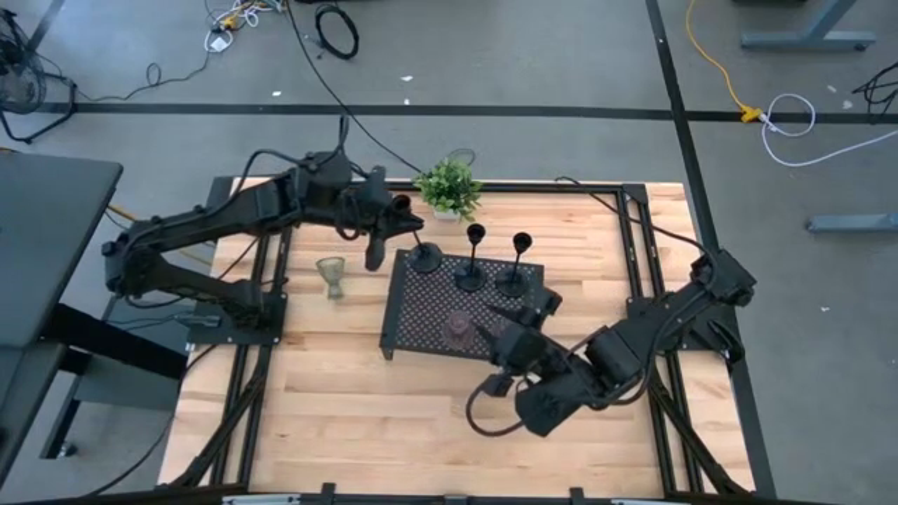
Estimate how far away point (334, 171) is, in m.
0.638
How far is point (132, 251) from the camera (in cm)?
63.8
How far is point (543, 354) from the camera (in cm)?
62.6
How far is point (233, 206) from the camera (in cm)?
66.3
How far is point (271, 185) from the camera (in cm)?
67.4
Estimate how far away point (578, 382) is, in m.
0.561
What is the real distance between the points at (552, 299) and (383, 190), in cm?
30.0
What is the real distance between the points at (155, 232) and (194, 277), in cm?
17.6
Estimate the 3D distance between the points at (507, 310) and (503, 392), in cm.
12.1
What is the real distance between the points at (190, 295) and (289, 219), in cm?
29.9
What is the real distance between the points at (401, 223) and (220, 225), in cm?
27.3
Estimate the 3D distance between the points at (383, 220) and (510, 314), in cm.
25.2
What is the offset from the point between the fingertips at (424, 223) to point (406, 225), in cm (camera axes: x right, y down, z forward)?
-2.9, 0.4, -2.9
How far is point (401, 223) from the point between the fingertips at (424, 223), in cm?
4.9
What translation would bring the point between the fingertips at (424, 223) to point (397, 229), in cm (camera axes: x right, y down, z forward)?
-4.5, 1.1, -1.7
